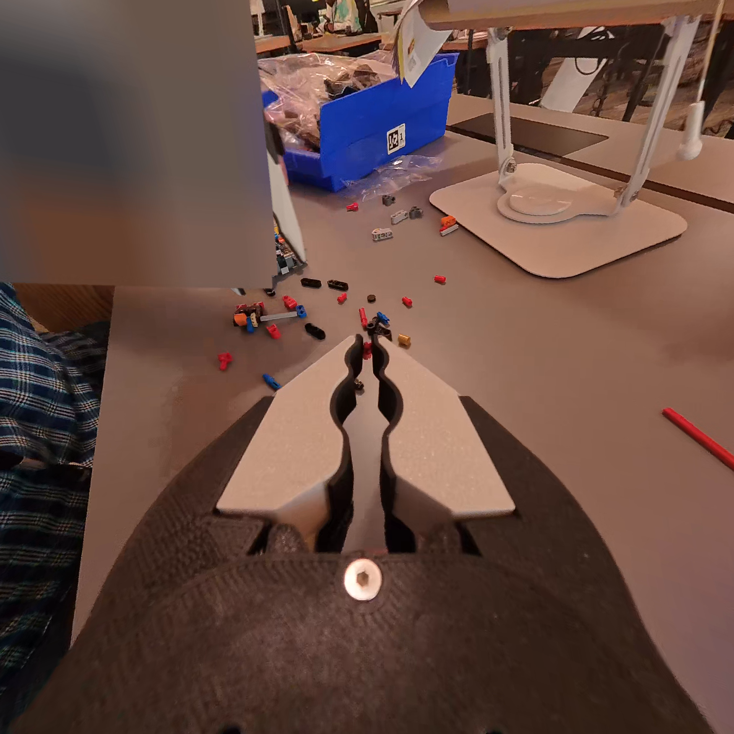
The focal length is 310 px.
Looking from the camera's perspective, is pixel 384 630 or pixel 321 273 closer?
pixel 384 630

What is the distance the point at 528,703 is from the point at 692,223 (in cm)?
42.1

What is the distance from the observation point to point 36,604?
8.95 inches

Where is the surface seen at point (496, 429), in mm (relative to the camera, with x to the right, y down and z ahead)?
(35, 17, 84)

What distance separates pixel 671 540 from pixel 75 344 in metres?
0.57

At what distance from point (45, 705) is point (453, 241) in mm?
365

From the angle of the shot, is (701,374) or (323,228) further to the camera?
(323,228)

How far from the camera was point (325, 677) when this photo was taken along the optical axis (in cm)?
4.0

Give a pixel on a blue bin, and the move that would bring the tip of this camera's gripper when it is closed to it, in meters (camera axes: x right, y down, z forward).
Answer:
(369,119), offset (0.003, -0.326, 0.272)

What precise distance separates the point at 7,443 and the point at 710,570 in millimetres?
404

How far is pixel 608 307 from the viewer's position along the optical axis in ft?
0.78

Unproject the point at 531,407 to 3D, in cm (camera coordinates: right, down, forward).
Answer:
(10.4, 2.6, 19.5)

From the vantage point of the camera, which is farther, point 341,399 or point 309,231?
point 309,231

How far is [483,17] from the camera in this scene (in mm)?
252

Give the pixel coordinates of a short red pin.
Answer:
(367, 349)

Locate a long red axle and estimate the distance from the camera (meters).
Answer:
(699, 437), 0.165 meters

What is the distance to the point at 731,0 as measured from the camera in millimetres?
160

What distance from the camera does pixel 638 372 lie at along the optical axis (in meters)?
0.20

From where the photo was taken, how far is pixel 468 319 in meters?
0.25

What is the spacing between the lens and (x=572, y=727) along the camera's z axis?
0.04 m
